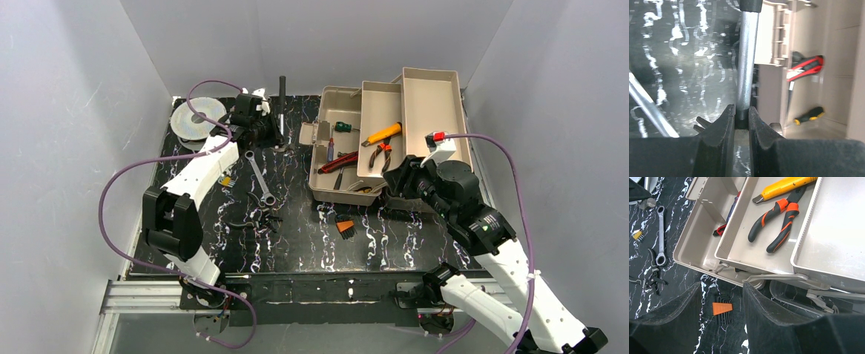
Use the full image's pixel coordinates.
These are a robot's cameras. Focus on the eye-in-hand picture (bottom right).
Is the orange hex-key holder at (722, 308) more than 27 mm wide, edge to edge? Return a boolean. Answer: true
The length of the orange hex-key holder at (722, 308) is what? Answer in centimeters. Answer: Somewhere around 7.1 cm.
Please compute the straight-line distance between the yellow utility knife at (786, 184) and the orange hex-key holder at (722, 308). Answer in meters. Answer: Estimated: 0.297 m.
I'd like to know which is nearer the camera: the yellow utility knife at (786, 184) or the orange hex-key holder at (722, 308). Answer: The yellow utility knife, by the look of it.
